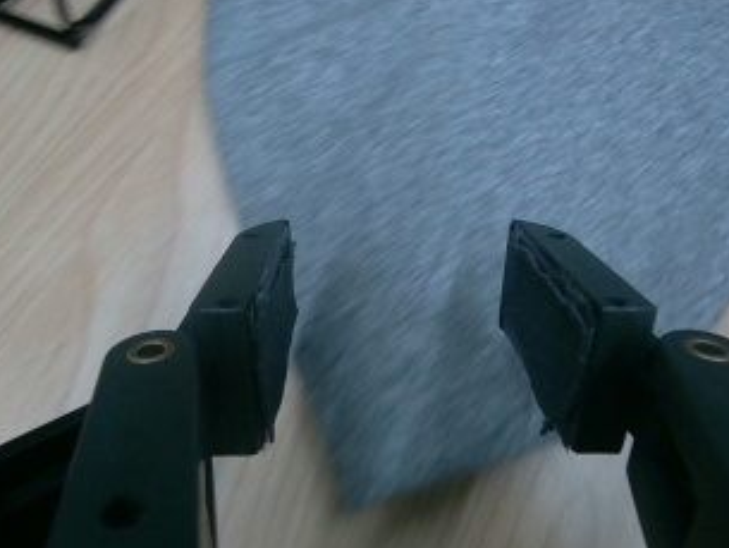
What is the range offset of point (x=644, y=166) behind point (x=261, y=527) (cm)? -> roughly 3.2 cm
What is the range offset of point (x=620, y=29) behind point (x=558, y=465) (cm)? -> roughly 5.0 cm
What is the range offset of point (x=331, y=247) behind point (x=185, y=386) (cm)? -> roughly 5.5 cm
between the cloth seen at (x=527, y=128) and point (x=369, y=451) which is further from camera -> the cloth seen at (x=527, y=128)
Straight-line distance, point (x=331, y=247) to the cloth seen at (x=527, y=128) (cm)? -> roughly 6.8 cm
